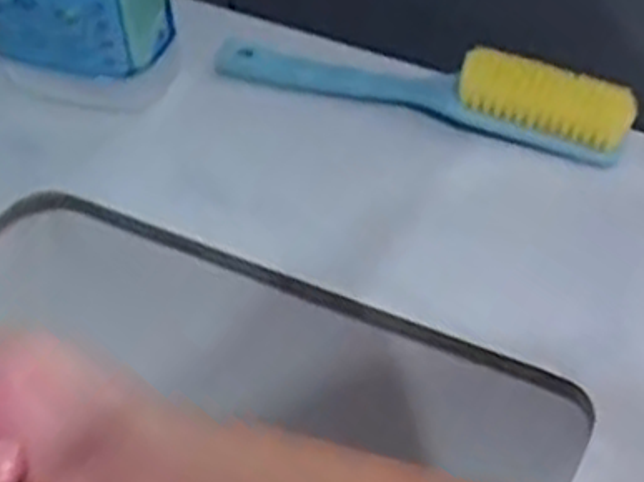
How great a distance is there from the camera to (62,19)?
0.569 meters

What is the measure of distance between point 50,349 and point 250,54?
0.319 m

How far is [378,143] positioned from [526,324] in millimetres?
132

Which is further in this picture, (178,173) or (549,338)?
(178,173)

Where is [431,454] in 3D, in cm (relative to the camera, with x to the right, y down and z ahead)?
(5.1, 10.0, 51.4)

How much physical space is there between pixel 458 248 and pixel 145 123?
0.183 m

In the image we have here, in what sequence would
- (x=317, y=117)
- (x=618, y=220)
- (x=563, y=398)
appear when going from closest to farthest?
1. (x=563, y=398)
2. (x=618, y=220)
3. (x=317, y=117)

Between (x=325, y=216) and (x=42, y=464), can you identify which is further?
(x=325, y=216)

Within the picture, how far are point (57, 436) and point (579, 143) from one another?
33.0cm

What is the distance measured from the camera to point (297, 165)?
56.9 centimetres

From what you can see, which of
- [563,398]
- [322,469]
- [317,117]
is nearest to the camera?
[322,469]

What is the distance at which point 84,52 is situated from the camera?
57.9 cm

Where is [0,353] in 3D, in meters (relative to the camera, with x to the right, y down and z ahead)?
(-0.094, 0.033, 0.337)

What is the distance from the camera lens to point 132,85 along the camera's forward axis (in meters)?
0.604

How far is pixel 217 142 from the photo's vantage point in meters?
0.583

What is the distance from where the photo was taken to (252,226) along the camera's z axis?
538mm

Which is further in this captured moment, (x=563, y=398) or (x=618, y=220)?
(x=618, y=220)

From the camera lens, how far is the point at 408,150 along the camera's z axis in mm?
563

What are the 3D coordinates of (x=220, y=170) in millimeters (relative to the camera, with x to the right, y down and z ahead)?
(-51, -36, 570)

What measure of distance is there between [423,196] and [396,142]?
0.040 meters

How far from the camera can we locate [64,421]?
1.032 ft

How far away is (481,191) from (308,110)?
0.111 m

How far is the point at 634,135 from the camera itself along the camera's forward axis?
553 millimetres
